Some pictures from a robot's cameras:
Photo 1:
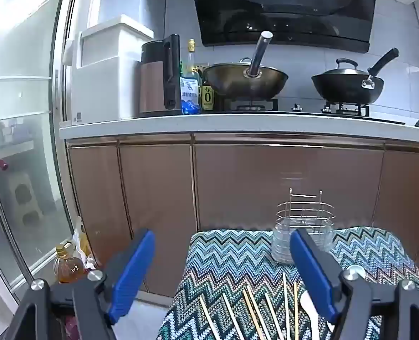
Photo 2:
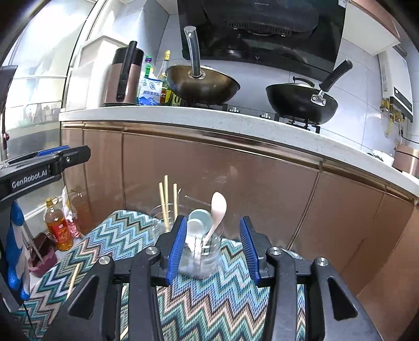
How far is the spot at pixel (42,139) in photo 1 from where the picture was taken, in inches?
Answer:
Around 31.2 inches.
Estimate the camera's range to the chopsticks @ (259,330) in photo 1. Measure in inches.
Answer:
It's 11.6 inches away.
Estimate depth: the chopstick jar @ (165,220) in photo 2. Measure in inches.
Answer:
Depth: 12.4 inches.
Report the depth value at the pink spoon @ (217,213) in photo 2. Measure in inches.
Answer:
11.3 inches, roughly.
